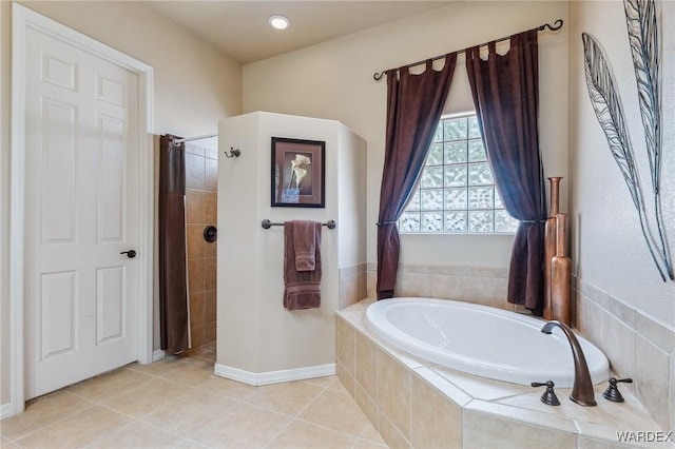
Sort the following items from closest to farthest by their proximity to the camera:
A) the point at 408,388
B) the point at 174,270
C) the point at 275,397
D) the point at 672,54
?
the point at 672,54 < the point at 408,388 < the point at 275,397 < the point at 174,270

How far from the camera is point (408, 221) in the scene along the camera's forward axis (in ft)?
8.53

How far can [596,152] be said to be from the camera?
5.26 ft

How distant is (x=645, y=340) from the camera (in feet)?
3.43

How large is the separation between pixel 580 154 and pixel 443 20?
56.5 inches

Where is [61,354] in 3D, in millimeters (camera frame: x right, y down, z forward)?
(-1709, 807, 1962)

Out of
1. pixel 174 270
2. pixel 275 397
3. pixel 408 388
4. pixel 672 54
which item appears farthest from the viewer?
pixel 174 270

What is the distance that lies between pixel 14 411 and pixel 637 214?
10.1ft

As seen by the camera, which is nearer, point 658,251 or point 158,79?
point 658,251

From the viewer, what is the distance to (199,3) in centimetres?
240

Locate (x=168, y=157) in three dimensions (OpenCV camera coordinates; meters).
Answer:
(-1.28, -0.51, 2.39)

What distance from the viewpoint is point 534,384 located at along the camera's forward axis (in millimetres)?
1122

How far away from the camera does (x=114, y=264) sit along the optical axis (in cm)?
224

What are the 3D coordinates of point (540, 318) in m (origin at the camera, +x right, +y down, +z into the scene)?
(1.26, 0.59, 1.97)

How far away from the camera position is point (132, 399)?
73.9 inches

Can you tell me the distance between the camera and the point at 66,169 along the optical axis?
78.1 inches

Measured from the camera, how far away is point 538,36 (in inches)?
84.0

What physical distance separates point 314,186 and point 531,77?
63.3 inches

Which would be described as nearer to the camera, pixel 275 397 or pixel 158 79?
pixel 275 397

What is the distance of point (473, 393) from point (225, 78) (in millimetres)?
3259

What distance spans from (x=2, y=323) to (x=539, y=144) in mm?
3310

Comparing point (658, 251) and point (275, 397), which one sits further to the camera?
point (275, 397)

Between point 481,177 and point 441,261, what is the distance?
27.5 inches
